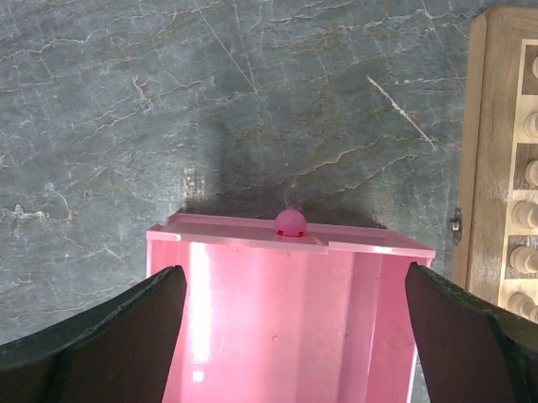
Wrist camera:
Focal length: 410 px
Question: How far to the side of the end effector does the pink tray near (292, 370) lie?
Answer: Left 0.4 cm

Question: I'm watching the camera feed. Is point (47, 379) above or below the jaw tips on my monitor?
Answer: Below

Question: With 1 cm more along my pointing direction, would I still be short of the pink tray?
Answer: Yes

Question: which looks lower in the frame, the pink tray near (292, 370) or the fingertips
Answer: The pink tray near (292, 370)

